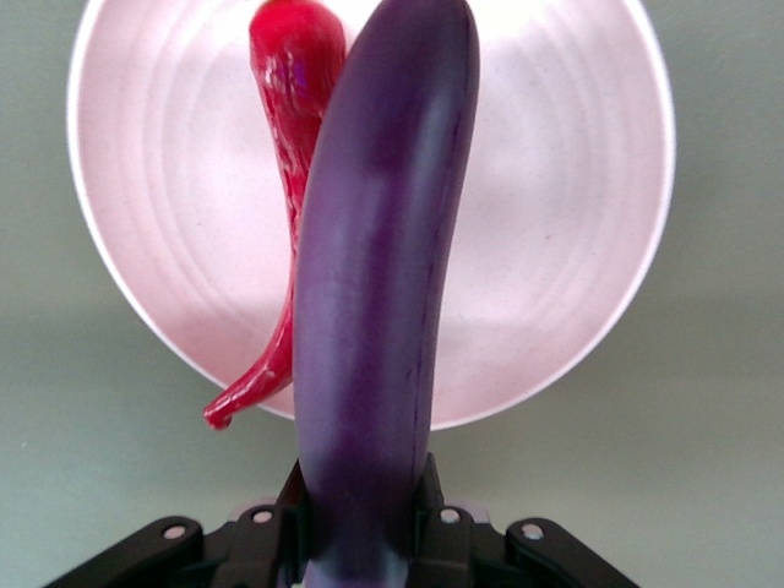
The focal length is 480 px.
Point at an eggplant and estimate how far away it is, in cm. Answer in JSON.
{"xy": [390, 158], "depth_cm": 8.8}
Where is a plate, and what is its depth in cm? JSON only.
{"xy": [561, 217], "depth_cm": 17.1}
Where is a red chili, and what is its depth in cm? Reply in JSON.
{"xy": [298, 42], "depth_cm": 12.8}
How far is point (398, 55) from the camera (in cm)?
8.7
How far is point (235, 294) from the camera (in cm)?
19.7
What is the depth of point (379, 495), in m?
0.115
